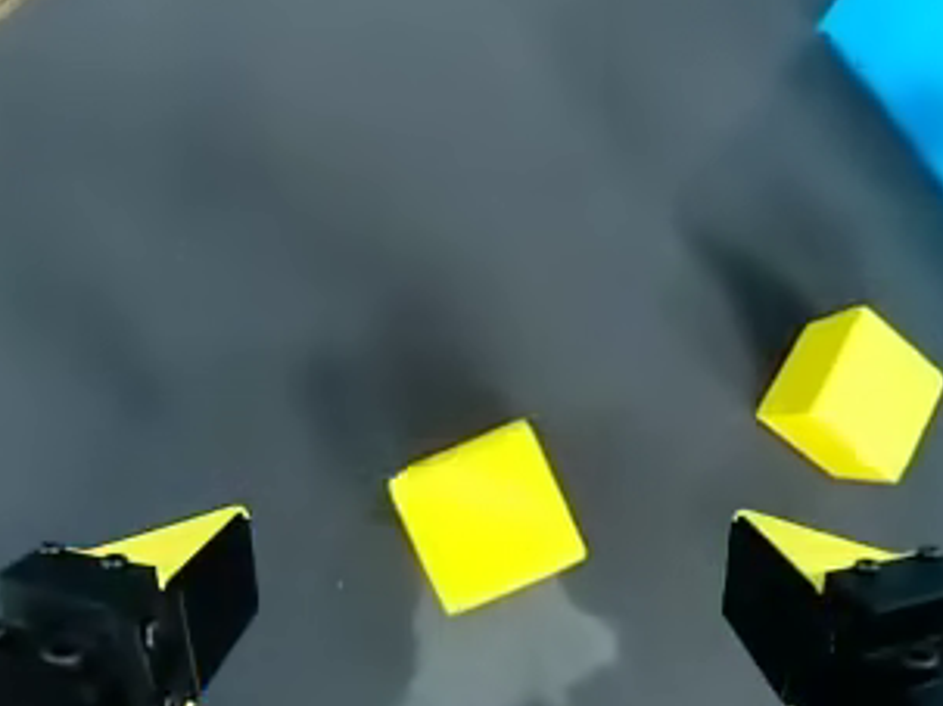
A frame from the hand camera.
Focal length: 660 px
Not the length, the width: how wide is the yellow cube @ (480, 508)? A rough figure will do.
Around 3 centimetres.

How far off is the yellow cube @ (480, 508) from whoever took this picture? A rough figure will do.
Around 12 centimetres.

